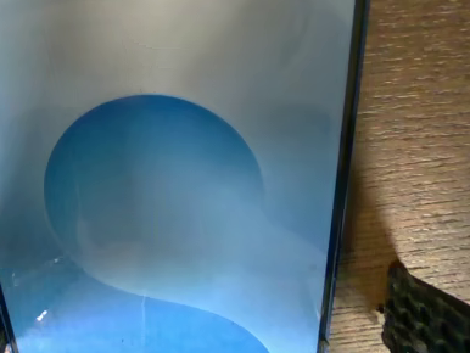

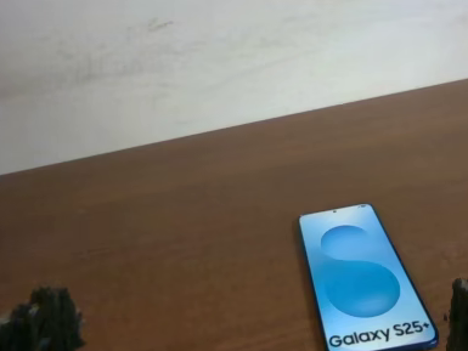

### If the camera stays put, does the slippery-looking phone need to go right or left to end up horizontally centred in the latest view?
left

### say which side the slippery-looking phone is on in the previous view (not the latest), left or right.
left

